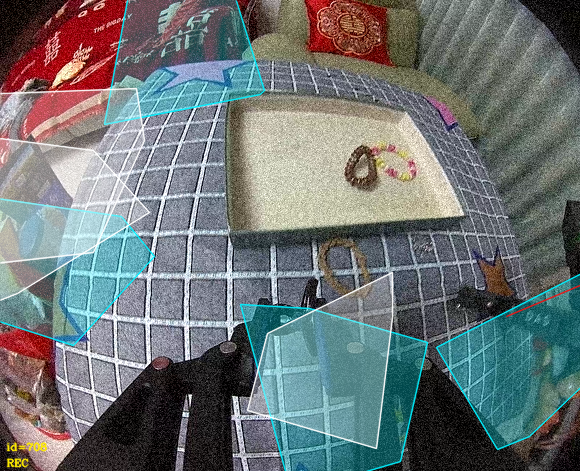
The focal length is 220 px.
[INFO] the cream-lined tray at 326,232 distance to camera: 19.8 cm.
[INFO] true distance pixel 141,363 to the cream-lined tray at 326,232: 21.1 cm.
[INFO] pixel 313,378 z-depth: 17.1 cm.
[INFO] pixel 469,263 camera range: 24.3 cm.
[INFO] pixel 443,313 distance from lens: 21.1 cm.
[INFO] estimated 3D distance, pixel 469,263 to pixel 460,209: 7.8 cm.
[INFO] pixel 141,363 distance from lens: 14.8 cm.
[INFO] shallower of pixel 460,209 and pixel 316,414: Pixel 316,414.
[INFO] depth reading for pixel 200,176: 22.5 cm.
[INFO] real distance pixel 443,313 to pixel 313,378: 16.7 cm.
